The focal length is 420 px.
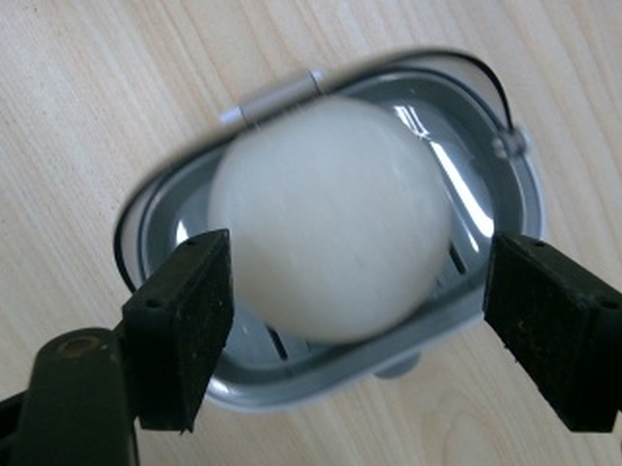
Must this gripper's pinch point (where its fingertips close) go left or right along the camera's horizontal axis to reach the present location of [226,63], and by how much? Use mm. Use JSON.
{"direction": "left", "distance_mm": 45}

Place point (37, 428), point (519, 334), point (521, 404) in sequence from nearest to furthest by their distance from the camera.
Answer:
point (37, 428), point (519, 334), point (521, 404)

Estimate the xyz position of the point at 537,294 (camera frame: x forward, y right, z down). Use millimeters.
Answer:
(81, 44, 12)

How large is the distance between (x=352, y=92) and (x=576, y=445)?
19.8 centimetres

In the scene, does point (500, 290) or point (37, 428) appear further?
point (500, 290)

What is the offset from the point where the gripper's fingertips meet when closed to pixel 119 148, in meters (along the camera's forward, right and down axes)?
(0.055, -0.087, -0.039)

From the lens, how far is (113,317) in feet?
0.58

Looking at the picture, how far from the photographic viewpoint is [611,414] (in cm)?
7.0

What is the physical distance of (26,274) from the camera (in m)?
0.17

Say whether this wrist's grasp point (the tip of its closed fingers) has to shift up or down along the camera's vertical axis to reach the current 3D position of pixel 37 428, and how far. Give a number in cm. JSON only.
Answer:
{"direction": "down", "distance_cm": 1.7}

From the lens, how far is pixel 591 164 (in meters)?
0.18

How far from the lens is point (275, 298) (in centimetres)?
13.7

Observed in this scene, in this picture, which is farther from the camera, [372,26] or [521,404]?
[521,404]

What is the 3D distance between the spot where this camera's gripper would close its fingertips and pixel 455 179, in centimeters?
7.9

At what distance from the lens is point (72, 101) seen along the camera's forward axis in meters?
0.16

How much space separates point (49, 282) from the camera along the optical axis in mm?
173

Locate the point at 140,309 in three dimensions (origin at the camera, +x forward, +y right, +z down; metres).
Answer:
(0.065, -0.026, 0.012)

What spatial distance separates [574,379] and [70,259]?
175 mm

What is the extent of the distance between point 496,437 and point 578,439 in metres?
0.04

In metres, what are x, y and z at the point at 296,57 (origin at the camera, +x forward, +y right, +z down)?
(0.166, -0.006, -0.069)

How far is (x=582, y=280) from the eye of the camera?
7.4cm

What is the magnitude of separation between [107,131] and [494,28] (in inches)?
6.27

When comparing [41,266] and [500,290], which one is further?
[41,266]

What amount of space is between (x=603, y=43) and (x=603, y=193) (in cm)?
6.3

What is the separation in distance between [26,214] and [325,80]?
5.08 inches

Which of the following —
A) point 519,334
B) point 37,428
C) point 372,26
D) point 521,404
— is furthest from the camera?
point 521,404

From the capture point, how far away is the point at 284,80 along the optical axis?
0.17 m
